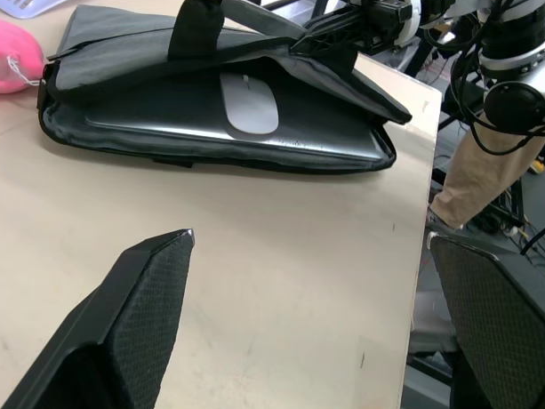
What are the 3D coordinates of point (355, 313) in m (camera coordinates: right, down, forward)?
(0.061, 0.080, 0.258)

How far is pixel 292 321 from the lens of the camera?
24.2 centimetres

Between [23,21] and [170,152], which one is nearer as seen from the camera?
[170,152]

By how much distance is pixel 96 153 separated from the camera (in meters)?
0.315

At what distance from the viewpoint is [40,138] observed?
31.2 cm

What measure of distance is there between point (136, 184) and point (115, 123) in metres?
0.054

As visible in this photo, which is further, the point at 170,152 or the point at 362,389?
the point at 170,152

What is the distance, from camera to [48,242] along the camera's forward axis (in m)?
0.244

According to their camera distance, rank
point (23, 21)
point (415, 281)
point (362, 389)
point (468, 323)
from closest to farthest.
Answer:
point (468, 323) → point (362, 389) → point (415, 281) → point (23, 21)

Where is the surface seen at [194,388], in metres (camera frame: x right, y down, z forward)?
(-0.045, 0.105, 0.199)

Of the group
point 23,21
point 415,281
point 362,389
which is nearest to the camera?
point 362,389

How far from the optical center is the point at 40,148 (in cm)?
30.4

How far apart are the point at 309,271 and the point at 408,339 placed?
8.6 centimetres

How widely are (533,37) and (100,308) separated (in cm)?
45.3

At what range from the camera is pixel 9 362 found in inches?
7.48

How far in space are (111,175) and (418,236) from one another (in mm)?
285

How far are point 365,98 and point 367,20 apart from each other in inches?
3.30

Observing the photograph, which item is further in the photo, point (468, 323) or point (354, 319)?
point (354, 319)

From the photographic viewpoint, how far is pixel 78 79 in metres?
0.289

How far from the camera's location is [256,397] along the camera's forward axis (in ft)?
0.664

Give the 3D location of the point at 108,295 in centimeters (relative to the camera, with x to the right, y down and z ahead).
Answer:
(-3.0, 1.7, 6.5)

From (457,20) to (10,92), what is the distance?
0.476m

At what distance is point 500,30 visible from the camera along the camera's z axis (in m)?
0.354
